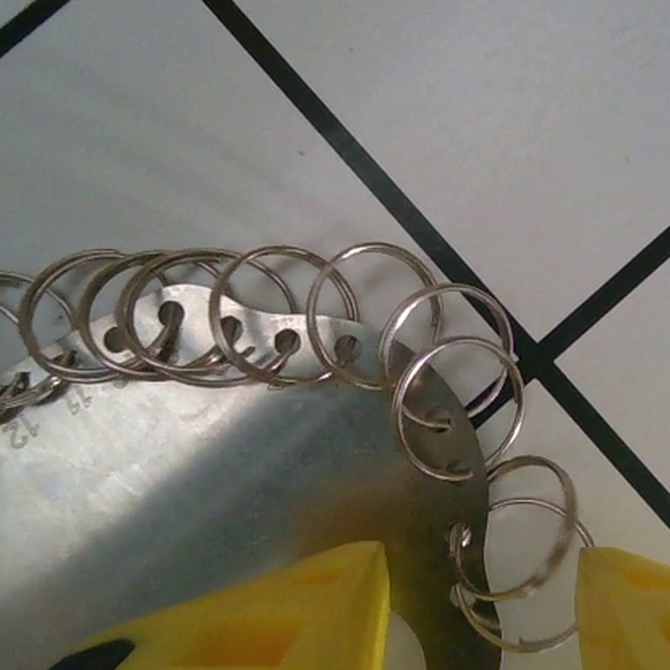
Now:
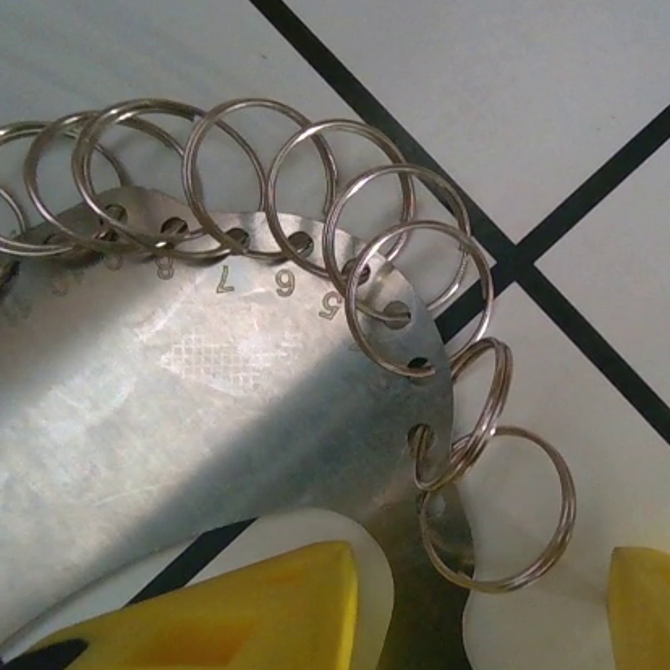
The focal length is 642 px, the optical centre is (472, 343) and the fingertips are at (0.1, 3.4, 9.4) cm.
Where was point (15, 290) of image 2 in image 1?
[77, 382]
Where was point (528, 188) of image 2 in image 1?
[550, 288]
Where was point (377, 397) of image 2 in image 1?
[418, 495]
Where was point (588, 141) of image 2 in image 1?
[608, 245]
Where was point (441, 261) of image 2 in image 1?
[477, 366]
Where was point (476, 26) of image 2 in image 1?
[505, 132]
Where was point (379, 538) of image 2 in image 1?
[415, 627]
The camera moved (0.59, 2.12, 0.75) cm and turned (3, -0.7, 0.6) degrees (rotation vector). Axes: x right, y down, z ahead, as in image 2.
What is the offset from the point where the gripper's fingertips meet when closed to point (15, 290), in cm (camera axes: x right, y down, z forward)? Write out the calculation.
Same point in image 1: (77, 382)
Lens distortion: small
Without the rotation = (77, 382) rotated by (-3, 0.7, -0.6) degrees = (87, 420)
Disparity in y = 420 - 290 = 130 px
Pixels from centre = 420 - 343 = 77 px
Depth = (focal length × move down - pixels from centre × move ahead) / disparity = (642 × 2.12 - 77 × 0.75) / 130 = (1361.04 - 57.75) / 130 = 1303.29 / 130 = 10.0 cm
Right of the camera = (x - centre x) × depth / focal length = (15 - 472) × 10.0 / 642 = -7.1 cm
Down from the camera = (y - centre y) × depth / focal length = (290 - 343) × 10.0 / 642 = -0.8 cm
Offset = (right, down, depth) - fingertips = (-7.1, -0.8, 10.0) - (0.1, 3.4, 9.4) = (-7.2, -4.2, 0.6) cm
Would the fingertips close on that exact spot? no
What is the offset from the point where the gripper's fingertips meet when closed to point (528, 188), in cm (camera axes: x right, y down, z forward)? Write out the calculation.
Same point in image 1: (550, 288)
Lens distortion: small
Without the rotation = (550, 288) rotated by (-3, 0.7, -0.6) degrees = (557, 321)
Disparity in y = 321 - 188 = 133 px
Pixels from centre = 321 - 343 = -22 px
Depth = (focal length × move down - pixels from centre × move ahead) / disparity = (642 × 2.12 - (-22) × 0.75) / 133 = (1361.04 - (-16.5)) / 133 = 1377.54 / 133 = 10.4 cm
Right of the camera = (x - centre x) × depth / focal length = (528 - 472) × 10.4 / 642 = 0.9 cm
Down from the camera = (y - centre y) × depth / focal length = (188 - 343) × 10.4 / 642 = -2.5 cm
Offset = (right, down, depth) - fingertips = (0.9, -2.5, 10.4) - (0.1, 3.4, 9.4) = (0.8, -5.9, 1.0) cm
Would the fingertips close on that exact spot? no
